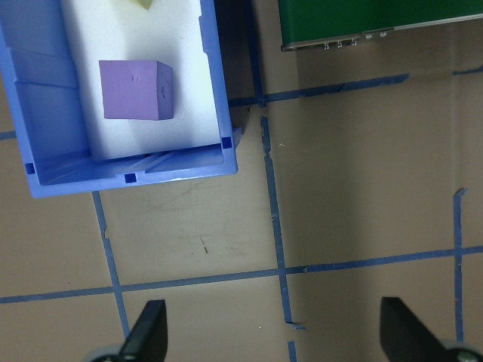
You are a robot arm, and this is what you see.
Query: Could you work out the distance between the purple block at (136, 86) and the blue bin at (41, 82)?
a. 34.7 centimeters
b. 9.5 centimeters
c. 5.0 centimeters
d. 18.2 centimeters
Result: b. 9.5 centimeters
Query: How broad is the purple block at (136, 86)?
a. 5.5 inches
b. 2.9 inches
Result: b. 2.9 inches
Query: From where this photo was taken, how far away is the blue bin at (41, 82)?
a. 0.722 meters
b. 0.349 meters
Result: b. 0.349 meters
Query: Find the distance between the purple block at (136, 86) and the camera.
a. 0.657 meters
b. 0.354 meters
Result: b. 0.354 meters
